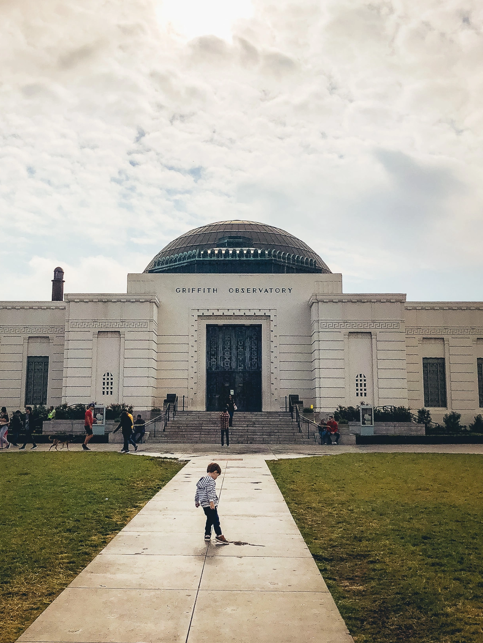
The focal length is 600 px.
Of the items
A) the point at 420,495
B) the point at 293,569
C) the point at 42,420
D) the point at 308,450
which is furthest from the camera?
the point at 42,420

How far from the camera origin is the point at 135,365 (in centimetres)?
3218

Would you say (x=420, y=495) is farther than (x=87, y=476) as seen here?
No

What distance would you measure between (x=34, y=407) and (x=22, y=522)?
24599 mm

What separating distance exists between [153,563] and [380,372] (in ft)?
84.2

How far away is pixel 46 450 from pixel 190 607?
18370mm

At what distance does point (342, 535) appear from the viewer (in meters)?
9.79

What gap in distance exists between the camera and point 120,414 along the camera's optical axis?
1146 inches

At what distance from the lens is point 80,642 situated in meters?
5.59

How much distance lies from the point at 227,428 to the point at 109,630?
63.9 ft

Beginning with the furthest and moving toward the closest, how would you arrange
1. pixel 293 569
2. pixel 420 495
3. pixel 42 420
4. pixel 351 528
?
pixel 42 420
pixel 420 495
pixel 351 528
pixel 293 569

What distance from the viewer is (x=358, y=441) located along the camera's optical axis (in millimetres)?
27347

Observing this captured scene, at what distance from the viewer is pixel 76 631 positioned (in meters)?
5.83

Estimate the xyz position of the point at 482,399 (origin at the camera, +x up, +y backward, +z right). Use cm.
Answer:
(-443, -3414, 1365)

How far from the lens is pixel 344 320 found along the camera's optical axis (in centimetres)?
3265

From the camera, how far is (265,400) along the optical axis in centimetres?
3409

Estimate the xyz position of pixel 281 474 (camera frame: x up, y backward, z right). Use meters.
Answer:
(-4.24, -16.67, 1.12)

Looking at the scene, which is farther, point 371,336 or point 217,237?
point 217,237

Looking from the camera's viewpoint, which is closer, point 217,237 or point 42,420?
point 42,420

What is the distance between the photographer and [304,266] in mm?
40082

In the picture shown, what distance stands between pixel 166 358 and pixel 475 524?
1000 inches

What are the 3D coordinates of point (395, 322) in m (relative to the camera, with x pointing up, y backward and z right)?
(-0.07, -32.68, 8.43)

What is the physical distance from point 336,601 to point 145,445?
19251 mm
